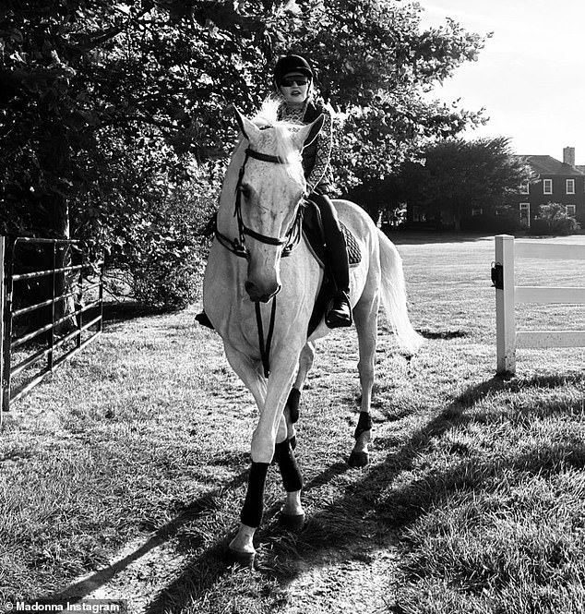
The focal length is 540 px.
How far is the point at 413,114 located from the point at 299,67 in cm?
720

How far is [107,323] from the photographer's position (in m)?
12.4

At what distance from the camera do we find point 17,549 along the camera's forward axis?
2.91 meters

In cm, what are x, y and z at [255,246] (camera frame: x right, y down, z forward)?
(-18, -29, 264)

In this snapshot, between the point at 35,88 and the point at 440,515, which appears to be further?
the point at 35,88

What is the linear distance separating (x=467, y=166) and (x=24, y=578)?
67.8 metres

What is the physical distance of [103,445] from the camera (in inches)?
186

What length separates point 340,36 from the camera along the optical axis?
861cm

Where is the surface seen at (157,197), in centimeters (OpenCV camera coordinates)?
(-253, -206, 1016)

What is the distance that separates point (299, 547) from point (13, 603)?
147cm

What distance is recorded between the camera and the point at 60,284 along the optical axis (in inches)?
332

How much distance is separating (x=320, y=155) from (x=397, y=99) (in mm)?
7446

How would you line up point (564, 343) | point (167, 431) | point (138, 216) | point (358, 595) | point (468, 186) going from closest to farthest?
point (358, 595), point (167, 431), point (564, 343), point (138, 216), point (468, 186)

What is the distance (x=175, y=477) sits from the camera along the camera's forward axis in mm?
4094

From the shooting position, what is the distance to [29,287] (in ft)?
33.0

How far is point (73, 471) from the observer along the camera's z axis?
4086mm

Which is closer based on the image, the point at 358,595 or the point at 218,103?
the point at 358,595

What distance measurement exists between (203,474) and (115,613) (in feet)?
5.44

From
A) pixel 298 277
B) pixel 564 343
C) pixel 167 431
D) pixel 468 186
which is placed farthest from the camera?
pixel 468 186

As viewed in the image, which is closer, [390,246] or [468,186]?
[390,246]

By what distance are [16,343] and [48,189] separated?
3.48 m

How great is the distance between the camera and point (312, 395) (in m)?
6.34

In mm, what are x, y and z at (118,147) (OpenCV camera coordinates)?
(-3468, -3183, 10805)
